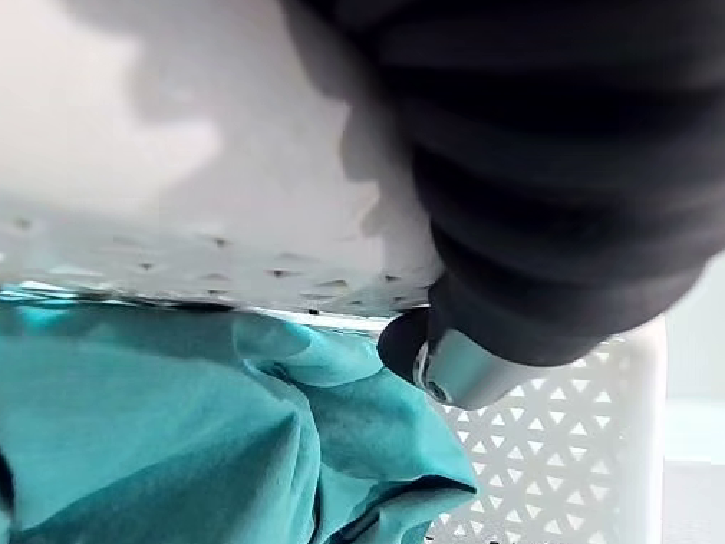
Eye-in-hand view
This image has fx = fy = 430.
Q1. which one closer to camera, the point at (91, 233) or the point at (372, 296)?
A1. The point at (91, 233)

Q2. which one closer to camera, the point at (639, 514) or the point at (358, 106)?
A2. The point at (358, 106)

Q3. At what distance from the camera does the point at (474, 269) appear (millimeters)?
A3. 72 mm

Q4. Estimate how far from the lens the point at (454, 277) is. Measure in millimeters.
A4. 78 mm

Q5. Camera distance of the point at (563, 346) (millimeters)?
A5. 76 mm

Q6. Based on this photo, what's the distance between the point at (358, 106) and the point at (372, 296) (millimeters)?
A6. 48 mm

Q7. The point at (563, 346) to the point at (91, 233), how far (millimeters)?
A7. 78 mm

